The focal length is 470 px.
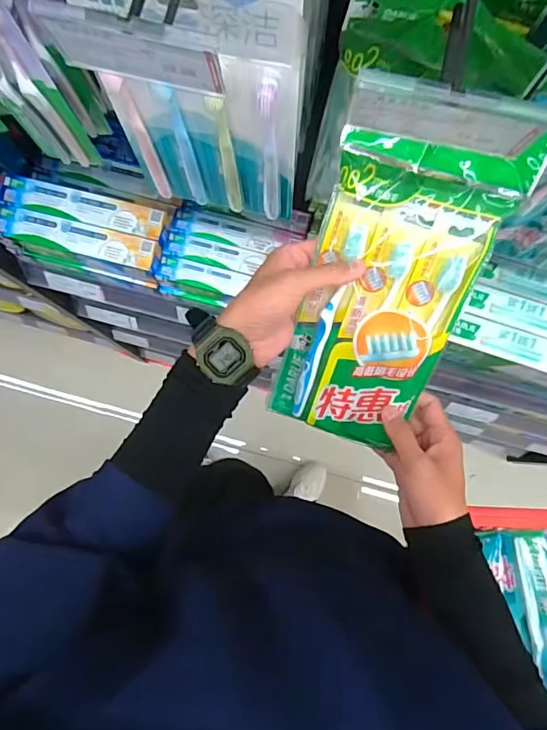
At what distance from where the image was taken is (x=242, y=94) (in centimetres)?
37.0

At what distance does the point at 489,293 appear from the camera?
2.047ft

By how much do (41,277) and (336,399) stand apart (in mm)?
555

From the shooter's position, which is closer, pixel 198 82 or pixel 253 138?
pixel 198 82

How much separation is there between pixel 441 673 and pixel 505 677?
0.091 metres

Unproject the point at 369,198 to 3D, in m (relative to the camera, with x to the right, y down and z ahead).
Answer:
(0.070, -0.122, 0.355)

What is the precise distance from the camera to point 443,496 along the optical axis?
36.8 centimetres

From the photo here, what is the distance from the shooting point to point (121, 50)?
0.877 ft

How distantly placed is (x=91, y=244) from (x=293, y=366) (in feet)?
1.171

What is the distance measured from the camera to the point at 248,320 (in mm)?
360

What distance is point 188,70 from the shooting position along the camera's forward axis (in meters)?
0.272

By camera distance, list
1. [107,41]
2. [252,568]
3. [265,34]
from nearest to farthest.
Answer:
1. [107,41]
2. [265,34]
3. [252,568]

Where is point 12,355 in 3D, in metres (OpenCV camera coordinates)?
(-0.860, -0.031, 1.518)

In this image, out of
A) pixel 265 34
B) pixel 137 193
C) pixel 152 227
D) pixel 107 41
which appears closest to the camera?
pixel 107 41

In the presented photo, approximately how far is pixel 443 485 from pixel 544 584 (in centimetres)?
26.3

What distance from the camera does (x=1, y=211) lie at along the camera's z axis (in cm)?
63.1

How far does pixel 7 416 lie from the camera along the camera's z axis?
154.6 centimetres

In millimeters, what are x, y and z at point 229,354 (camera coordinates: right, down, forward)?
(-35, -8, 367)

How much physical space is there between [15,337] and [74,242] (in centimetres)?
103.7

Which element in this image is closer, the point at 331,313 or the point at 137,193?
the point at 331,313

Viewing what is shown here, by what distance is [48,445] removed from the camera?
5.293 ft

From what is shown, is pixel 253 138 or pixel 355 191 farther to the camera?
pixel 253 138

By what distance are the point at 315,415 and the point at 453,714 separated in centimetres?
24.4
